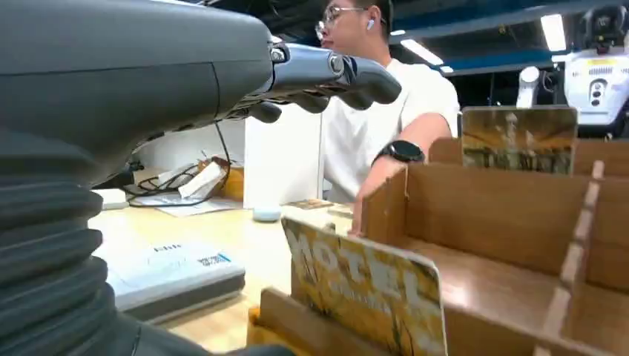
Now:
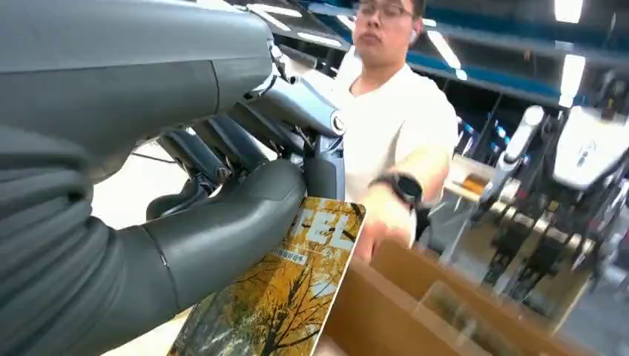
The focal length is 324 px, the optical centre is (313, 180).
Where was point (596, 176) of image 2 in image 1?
[617, 113]
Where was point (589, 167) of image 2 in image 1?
[606, 107]
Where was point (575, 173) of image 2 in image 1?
[594, 116]
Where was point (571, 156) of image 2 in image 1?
[584, 101]
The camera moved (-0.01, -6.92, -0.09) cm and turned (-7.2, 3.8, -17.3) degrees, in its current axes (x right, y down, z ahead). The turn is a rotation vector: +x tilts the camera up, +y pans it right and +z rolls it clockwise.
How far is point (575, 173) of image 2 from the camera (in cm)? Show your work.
In image 1: (594, 116)
Lens distortion: small
With the camera's turn undone = (594, 116) rotated by (7.2, -3.8, 17.3) degrees = (574, 159)
Disparity in y = 159 − 173 = -14 px
Pixels from centre = 159 − 180 = -21 px
Depth = (focal length × move down − pixels from centre × move ahead) / disparity = (324 × (-6.92) − (-21) × (-0.09)) / (-14) = (-2242.08 − 1.89) / (-14) = -2243.97 / (-14) = 160.3 cm
